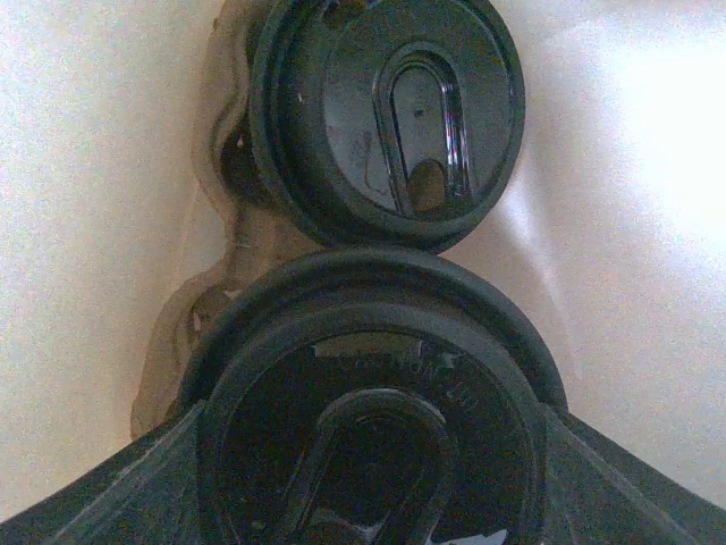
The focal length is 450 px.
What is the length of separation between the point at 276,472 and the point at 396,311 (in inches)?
1.54

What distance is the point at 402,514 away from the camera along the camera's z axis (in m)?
0.084

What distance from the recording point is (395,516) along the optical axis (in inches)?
3.29

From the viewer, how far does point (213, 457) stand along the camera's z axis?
0.278ft

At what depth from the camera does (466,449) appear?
0.085 m

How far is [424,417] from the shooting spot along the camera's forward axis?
0.274 feet

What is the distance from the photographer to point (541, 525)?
0.288 feet

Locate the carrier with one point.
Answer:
(221, 159)

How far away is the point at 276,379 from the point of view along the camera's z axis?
3.28 inches

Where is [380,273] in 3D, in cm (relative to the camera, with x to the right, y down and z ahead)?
(0.5, 0.0, 9.7)

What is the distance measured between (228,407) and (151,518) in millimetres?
21

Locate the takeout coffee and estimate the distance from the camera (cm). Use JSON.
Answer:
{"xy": [374, 376], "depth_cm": 8.4}

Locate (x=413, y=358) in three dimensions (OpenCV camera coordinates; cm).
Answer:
(1.0, 1.6, 8.3)

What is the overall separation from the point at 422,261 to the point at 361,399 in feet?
0.108

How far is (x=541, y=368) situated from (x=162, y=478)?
81 millimetres

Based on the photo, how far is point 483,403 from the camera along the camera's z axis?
0.084 m
